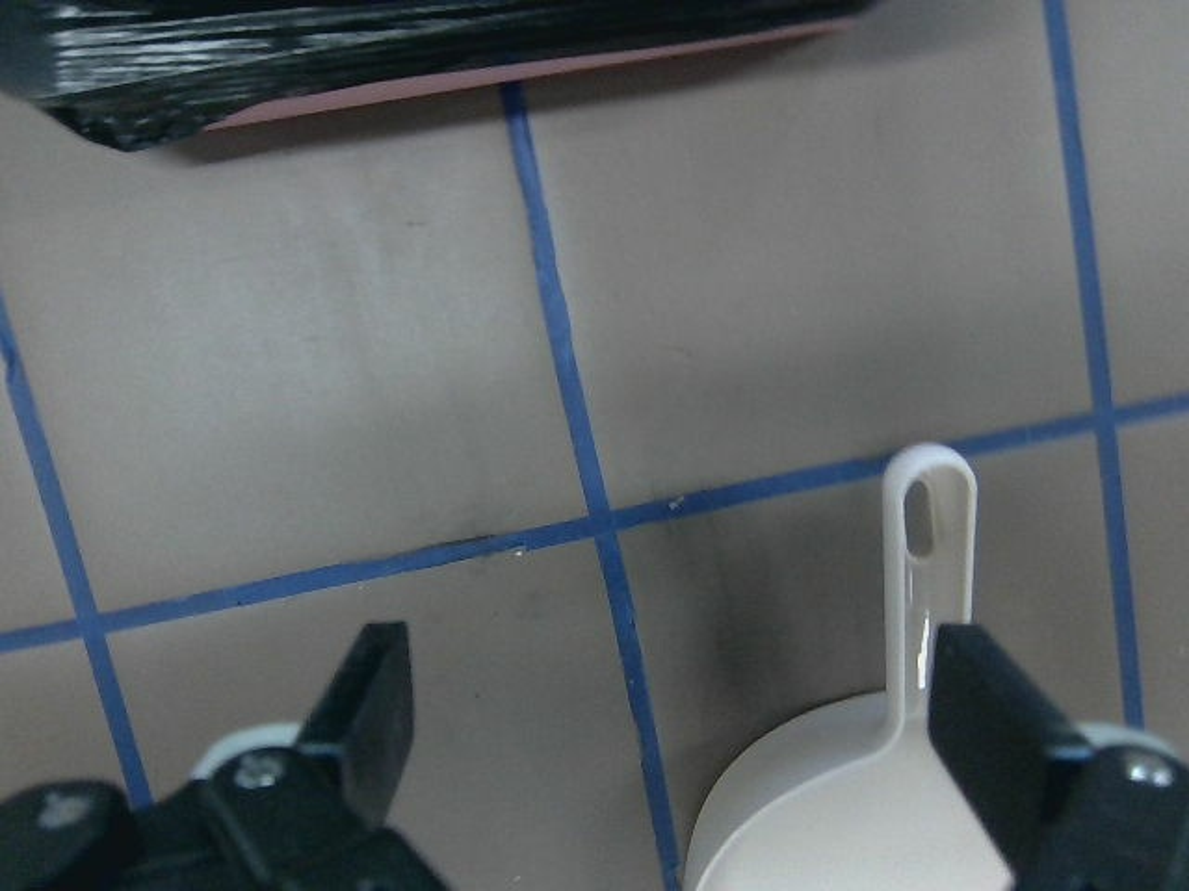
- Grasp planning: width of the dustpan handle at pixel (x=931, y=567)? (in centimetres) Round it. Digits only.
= 4
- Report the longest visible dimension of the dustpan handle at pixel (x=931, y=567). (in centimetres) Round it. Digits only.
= 11
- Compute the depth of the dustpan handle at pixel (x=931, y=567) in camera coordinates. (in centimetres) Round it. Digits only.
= 40
